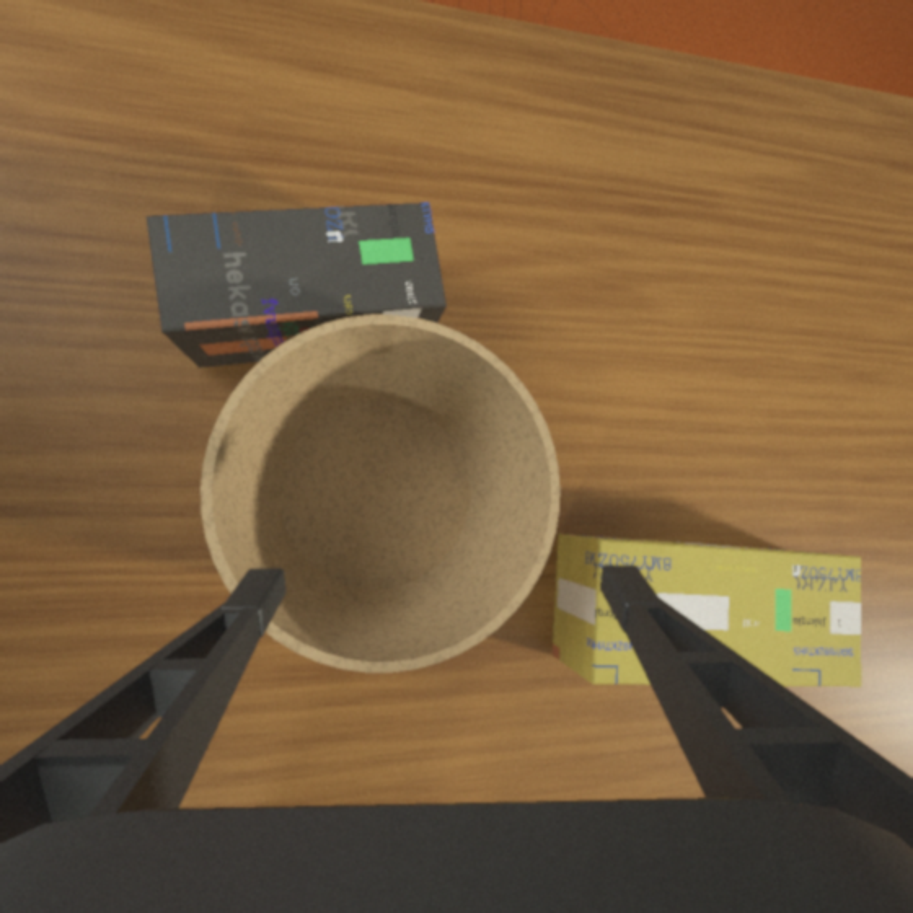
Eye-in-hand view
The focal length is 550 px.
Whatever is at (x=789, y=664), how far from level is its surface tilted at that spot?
Approx. 0°

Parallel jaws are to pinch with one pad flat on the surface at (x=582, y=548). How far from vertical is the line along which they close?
Approx. 90°

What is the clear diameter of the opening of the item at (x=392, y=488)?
Approx. 111 millimeters

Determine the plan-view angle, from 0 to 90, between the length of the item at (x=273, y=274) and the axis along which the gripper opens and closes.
Approx. 9°

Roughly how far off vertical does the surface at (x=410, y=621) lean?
Approx. 10°

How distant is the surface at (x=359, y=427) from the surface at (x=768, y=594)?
Approx. 196 millimeters

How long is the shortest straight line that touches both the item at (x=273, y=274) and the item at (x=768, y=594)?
Approx. 113 millimeters

